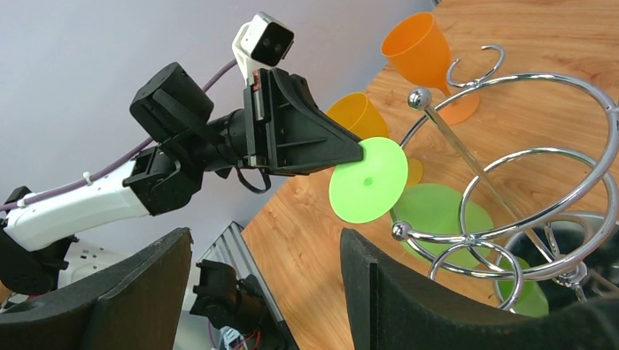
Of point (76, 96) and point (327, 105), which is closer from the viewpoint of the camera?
point (76, 96)

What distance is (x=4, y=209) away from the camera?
45.5cm

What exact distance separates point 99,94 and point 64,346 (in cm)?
77.3

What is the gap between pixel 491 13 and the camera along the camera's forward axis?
733mm

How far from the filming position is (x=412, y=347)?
0.068 meters

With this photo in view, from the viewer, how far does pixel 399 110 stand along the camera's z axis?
74.8 centimetres

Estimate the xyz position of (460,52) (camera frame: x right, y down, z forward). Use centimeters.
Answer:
(27.6, -22.6, 73.0)

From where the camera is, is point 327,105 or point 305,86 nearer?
point 305,86

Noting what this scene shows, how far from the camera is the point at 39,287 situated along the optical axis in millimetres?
477

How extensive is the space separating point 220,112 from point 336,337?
20.23 inches

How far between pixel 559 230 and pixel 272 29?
1.187ft

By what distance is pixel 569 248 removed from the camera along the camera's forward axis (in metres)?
0.401

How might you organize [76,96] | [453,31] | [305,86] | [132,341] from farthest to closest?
[453,31] > [76,96] > [305,86] > [132,341]

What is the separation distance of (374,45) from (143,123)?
66.6 centimetres

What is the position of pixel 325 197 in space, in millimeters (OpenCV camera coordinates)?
(29, 44, 746)

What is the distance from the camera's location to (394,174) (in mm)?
302

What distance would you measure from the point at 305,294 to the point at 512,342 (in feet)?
2.014

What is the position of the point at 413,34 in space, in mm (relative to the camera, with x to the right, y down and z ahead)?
(157, -212, 595)

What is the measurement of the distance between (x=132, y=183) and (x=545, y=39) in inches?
24.74

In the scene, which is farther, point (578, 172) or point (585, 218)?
point (578, 172)

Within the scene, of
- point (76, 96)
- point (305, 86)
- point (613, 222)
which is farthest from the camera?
point (76, 96)

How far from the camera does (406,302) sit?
77mm

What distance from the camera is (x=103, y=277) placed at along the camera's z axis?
0.088 metres
